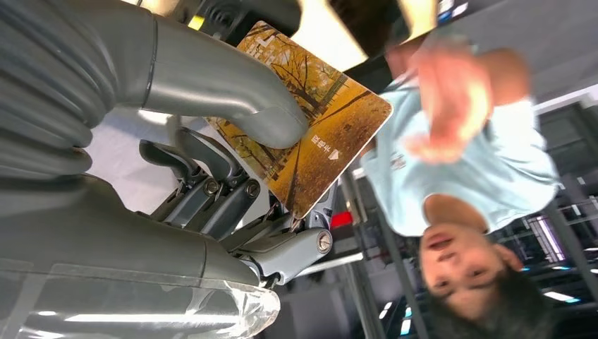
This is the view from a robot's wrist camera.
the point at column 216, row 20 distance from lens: 35 centimeters.
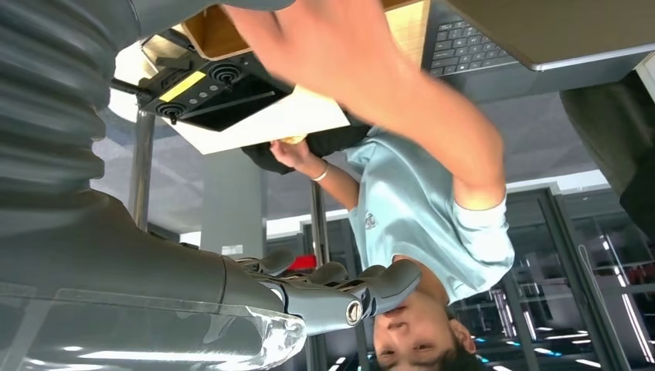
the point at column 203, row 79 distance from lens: 43 centimeters.
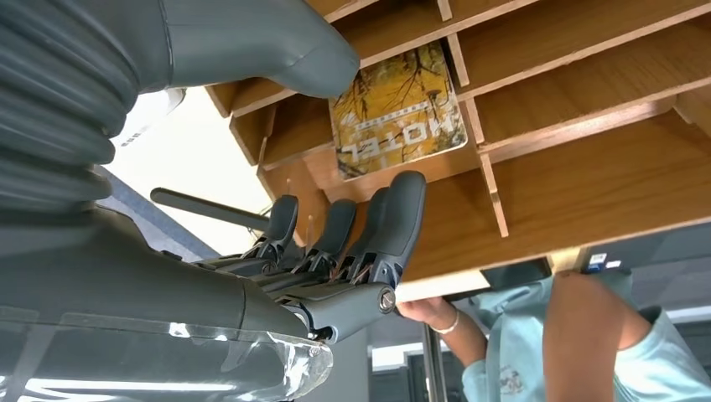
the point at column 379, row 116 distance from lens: 15 centimeters.
